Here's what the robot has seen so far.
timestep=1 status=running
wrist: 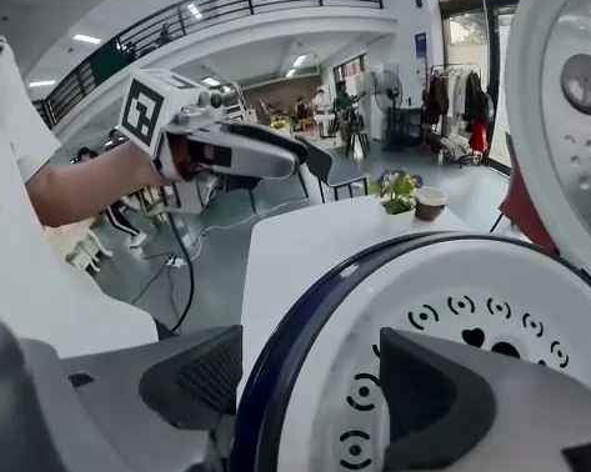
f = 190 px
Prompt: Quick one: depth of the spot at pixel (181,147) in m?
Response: 0.17 m

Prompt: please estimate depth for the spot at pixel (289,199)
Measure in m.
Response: 2.31 m

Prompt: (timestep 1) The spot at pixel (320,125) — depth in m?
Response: 4.84 m

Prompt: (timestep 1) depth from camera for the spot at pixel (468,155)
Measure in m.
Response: 2.02 m

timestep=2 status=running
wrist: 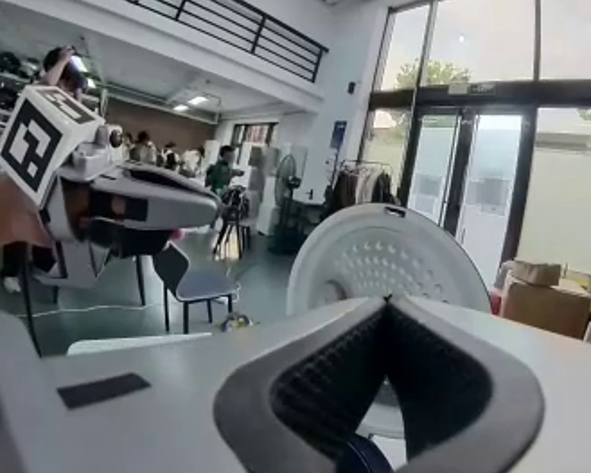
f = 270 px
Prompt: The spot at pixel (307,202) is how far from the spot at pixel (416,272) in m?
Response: 4.23 m

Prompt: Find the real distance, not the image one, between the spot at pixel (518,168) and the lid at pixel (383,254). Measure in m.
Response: 2.95 m

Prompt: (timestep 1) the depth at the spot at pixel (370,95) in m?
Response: 3.40 m

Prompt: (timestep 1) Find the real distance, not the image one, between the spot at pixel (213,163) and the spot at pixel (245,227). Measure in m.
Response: 1.92 m

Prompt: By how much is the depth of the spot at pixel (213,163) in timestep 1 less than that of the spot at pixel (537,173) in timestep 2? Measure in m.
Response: 1.82 m

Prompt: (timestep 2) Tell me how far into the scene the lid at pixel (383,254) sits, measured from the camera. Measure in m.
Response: 0.30 m

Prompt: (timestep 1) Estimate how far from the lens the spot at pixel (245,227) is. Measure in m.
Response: 2.04 m

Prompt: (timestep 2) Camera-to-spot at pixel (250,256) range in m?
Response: 3.79 m

